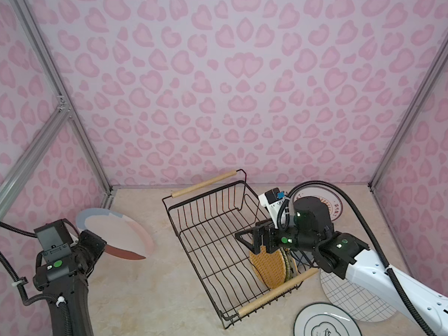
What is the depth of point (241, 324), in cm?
84.8
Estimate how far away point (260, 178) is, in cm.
124.3
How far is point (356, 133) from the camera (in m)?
1.075
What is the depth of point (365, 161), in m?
1.178
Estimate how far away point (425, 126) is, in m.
0.956
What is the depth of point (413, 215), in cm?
103.0
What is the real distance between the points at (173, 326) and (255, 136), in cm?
73.5
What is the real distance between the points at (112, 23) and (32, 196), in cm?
54.9
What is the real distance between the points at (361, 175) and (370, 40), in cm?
56.3
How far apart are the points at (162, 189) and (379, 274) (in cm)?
93.5
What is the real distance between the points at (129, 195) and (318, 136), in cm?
81.9
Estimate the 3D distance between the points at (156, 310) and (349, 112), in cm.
94.9
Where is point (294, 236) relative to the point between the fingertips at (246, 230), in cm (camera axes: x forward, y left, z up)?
-10.2, -10.2, -0.7
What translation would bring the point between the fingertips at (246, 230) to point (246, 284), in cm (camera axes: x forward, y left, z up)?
16.3, -1.2, -18.8
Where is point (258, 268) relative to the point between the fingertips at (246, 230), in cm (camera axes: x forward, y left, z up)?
20.2, -5.7, -14.5
